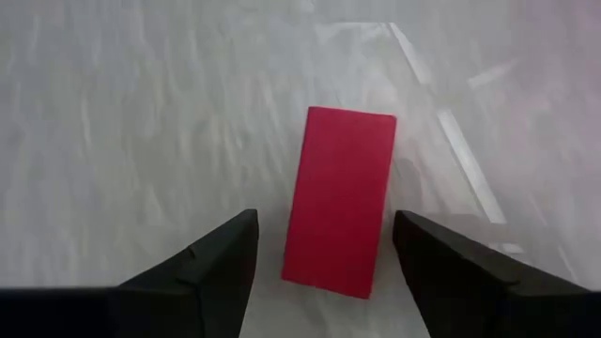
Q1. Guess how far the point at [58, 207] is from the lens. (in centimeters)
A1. 14.8cm

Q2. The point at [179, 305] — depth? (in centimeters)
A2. 5.0cm

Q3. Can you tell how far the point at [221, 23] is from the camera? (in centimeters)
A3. 13.5cm

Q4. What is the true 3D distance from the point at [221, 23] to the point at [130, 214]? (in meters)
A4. 0.096m

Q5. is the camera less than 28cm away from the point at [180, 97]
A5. yep

